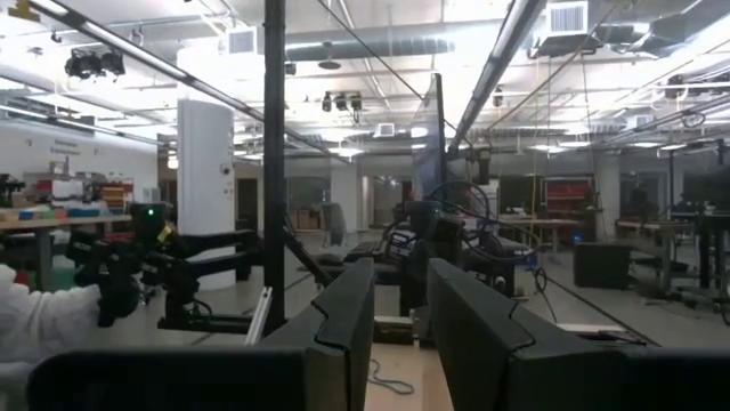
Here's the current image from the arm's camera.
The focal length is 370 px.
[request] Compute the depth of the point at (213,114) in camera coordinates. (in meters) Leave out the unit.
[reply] 3.64
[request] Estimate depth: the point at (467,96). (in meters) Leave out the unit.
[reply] 4.38
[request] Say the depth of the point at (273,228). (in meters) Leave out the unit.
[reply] 0.79
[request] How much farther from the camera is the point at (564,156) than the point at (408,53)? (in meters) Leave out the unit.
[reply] 0.91
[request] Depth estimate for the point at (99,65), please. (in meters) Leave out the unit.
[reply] 3.55
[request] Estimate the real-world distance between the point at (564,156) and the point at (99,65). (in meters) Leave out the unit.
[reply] 5.06
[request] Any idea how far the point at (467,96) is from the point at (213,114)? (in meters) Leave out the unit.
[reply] 2.82
